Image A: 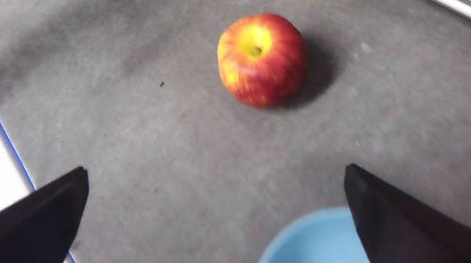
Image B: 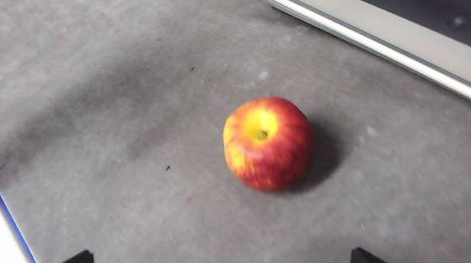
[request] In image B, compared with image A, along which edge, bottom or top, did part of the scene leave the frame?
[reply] bottom
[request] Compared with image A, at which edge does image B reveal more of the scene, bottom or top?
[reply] top
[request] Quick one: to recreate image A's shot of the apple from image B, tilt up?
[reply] no
